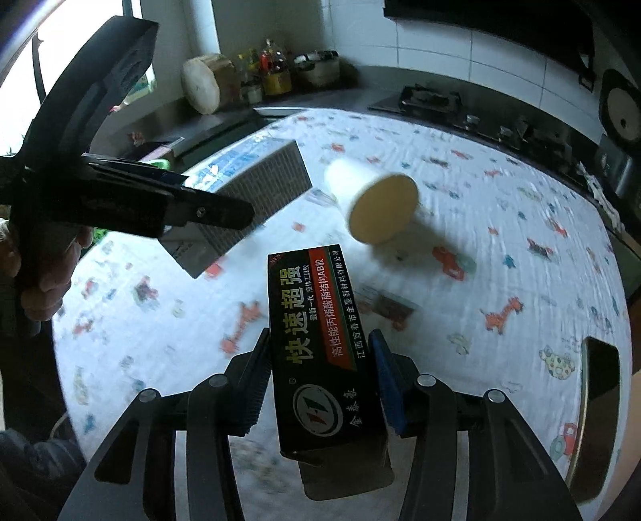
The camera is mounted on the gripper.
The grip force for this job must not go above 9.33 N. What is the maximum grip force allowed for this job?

The maximum grip force allowed is 9.33 N.

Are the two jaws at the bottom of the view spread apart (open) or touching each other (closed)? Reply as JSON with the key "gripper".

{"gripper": "open"}

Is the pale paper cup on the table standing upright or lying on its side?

Lying on its side

Depth difference? the tablecloth at (521, 225) vs. the glue box at (317, 333). Measure in cm. Reply in plain English.

It's 12.1 centimeters deeper.

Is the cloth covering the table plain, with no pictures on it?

No, it is printed with small colourful pictures.

